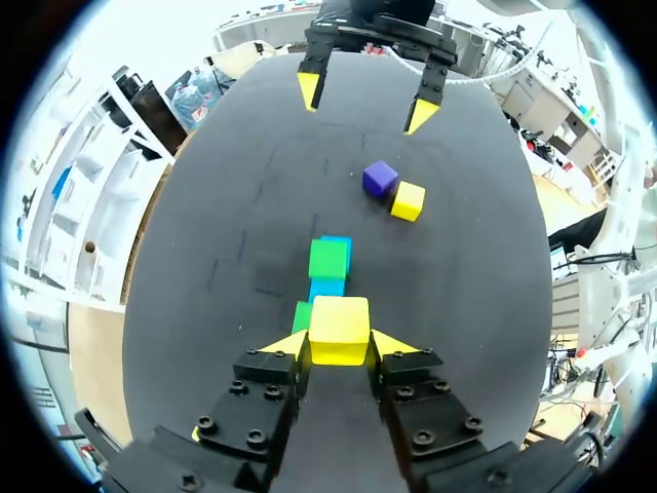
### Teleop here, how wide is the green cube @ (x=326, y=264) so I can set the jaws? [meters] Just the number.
0.029

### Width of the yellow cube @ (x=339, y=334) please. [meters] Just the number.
0.030

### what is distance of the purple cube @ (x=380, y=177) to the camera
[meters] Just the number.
0.234

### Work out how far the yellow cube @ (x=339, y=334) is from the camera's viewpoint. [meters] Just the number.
0.101

